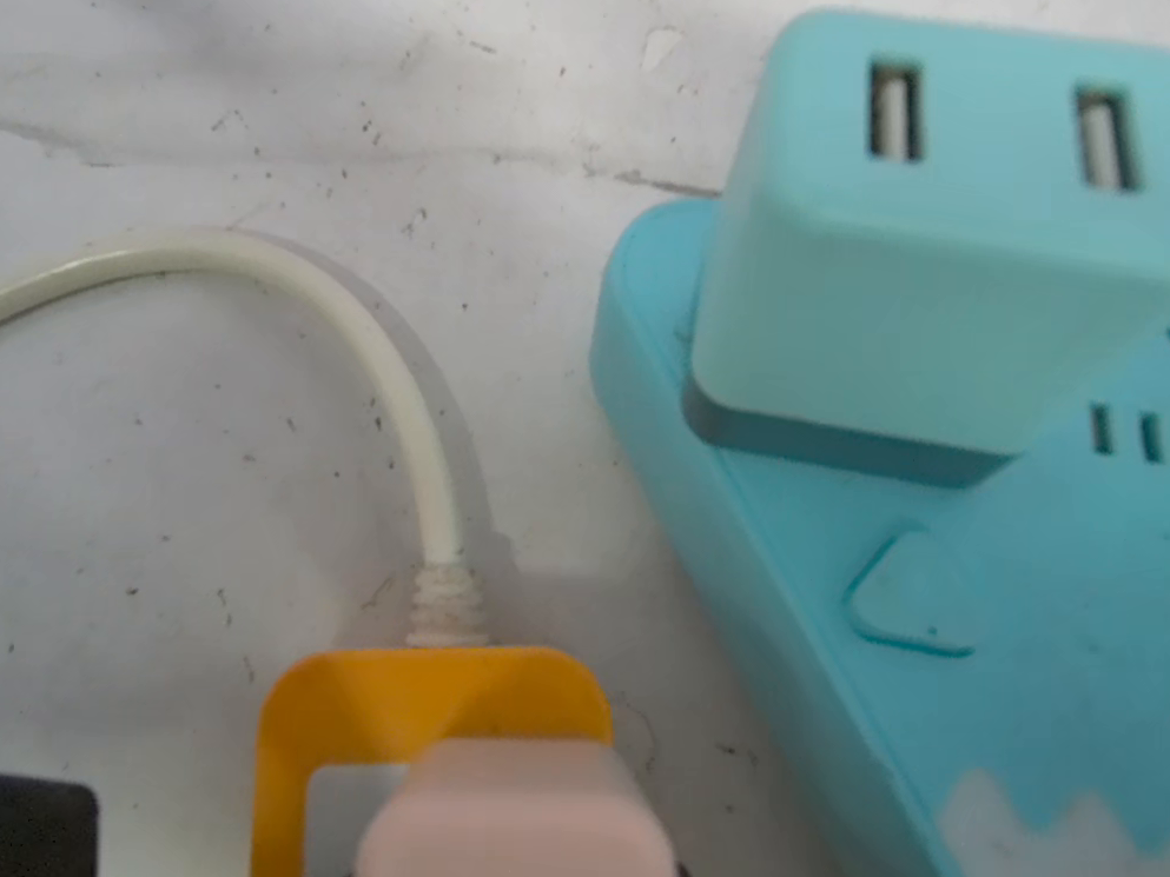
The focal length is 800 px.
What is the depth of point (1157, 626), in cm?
9.7
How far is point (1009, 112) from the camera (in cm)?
7.0
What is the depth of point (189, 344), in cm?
15.7
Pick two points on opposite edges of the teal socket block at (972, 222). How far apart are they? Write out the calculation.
Physical size ≈ 4.8 cm
Edge pixels: (943, 483), (995, 29)
Size in the image = √((995 − 943)² + (483 − 29)²) = 457 px
